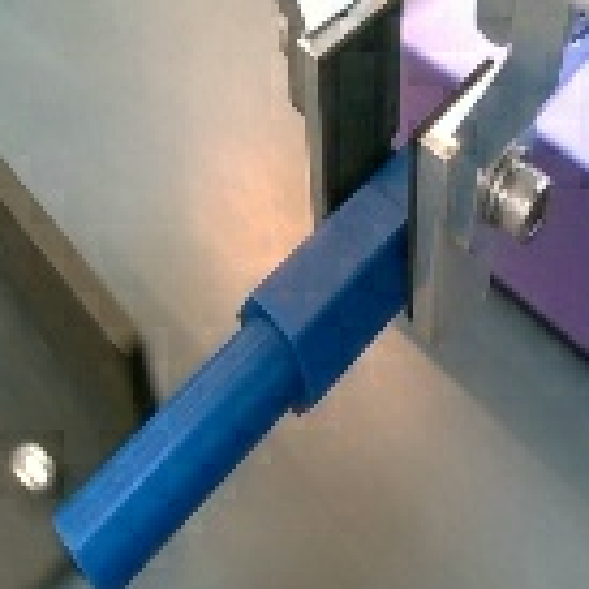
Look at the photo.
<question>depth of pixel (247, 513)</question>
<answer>Roughly 19.7 cm from the viewpoint.</answer>
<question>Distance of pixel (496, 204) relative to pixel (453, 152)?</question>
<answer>roughly 1.2 cm</answer>
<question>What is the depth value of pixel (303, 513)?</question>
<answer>19.6 cm, roughly.</answer>
